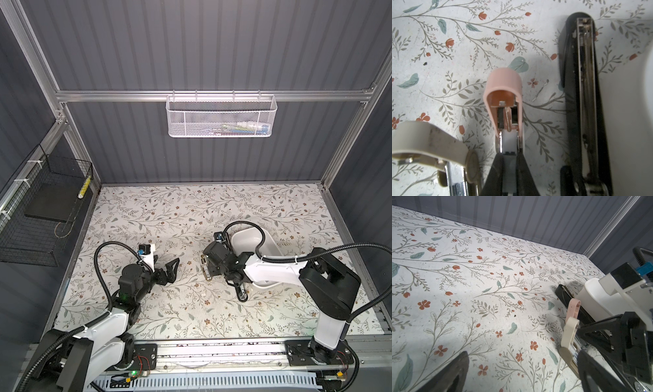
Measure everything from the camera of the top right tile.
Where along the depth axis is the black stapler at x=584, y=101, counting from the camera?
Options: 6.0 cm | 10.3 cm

10.3 cm

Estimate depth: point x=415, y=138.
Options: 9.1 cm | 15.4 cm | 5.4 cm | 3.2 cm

5.4 cm

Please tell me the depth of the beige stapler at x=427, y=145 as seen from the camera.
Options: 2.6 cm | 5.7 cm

5.7 cm

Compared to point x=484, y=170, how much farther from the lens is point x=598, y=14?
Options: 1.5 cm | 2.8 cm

2.8 cm

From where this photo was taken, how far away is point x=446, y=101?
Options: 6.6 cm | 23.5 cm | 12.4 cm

12.4 cm

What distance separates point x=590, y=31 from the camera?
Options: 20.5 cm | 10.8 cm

10.8 cm

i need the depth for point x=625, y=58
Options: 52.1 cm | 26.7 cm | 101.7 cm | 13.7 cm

13.7 cm

